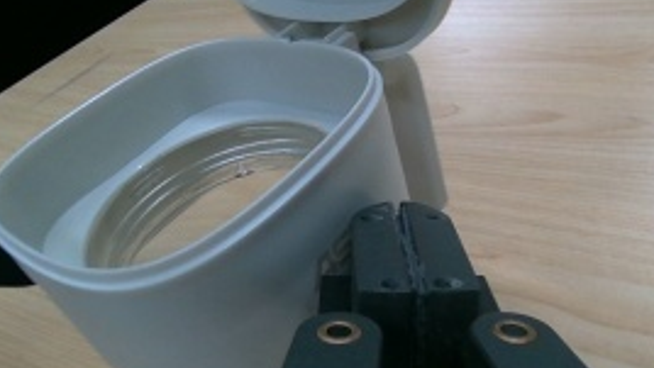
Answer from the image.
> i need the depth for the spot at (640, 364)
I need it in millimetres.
146
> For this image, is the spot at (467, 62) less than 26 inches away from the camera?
Yes.
